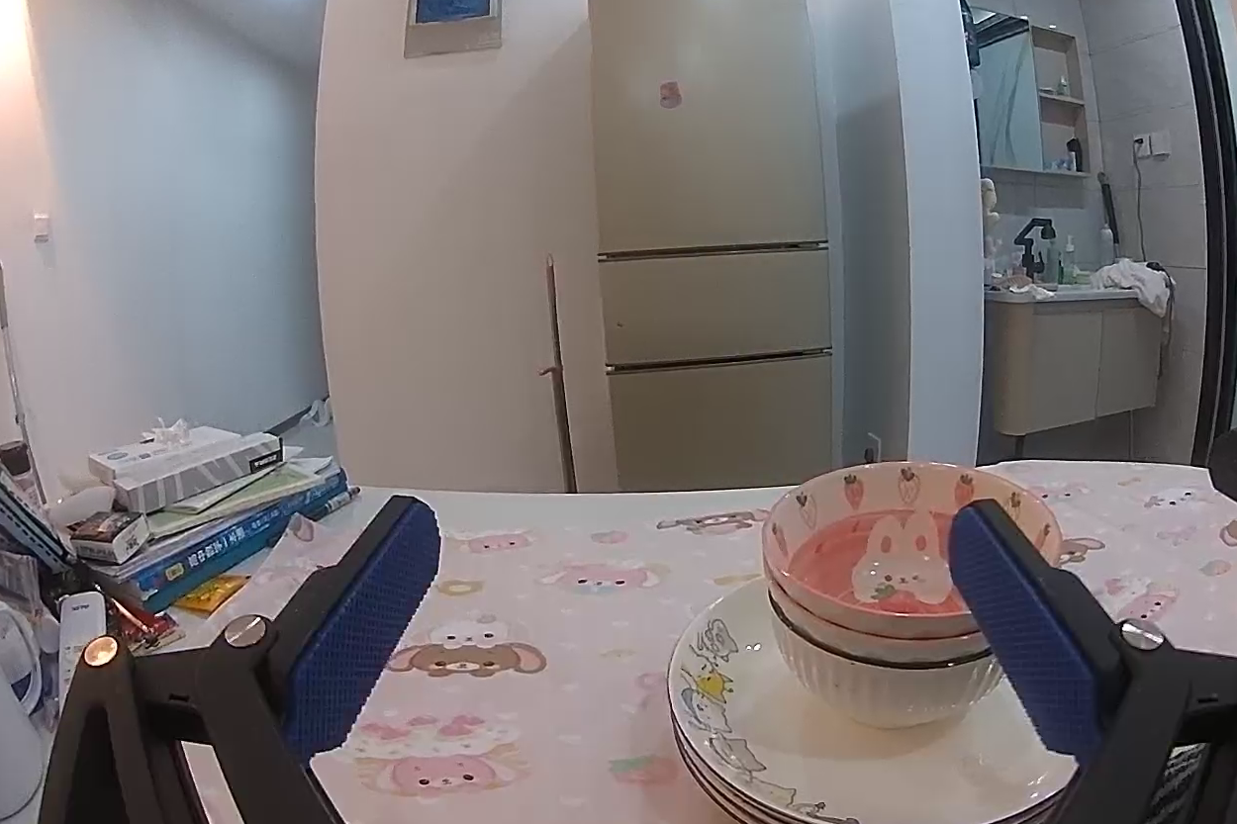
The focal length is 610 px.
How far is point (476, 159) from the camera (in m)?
1.69
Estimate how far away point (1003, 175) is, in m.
1.92
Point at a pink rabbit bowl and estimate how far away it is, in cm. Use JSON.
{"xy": [859, 541], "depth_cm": 27.3}
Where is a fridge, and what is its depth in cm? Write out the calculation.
Location: (705, 100)
Edges: (597, 209), (824, 198)
Apparent size = sqrt((824 - 597)^2 + (209 - 198)^2) = 227 px
True size ≈ 50.7 cm
Depth = focal length * true size / apparent size = 610 * 50.7 / 227 = 136.2 cm
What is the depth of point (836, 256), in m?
1.90
